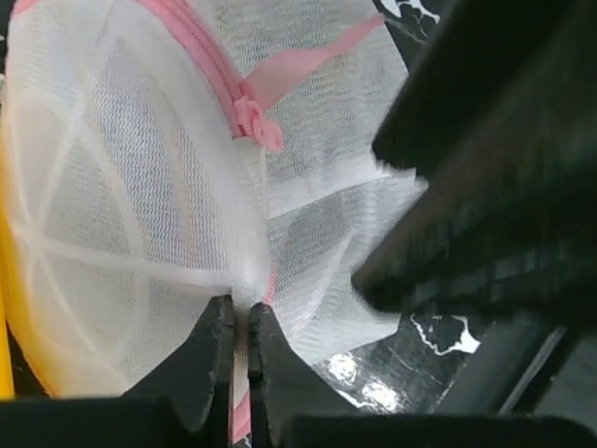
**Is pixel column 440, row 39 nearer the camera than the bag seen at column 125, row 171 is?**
Yes

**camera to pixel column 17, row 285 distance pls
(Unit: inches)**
6.8

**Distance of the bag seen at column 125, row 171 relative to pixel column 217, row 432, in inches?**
3.5

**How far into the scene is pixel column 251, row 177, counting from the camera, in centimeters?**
13.5

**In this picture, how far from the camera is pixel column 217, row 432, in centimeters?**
6.5

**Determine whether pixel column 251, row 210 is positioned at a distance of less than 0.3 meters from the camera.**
Yes

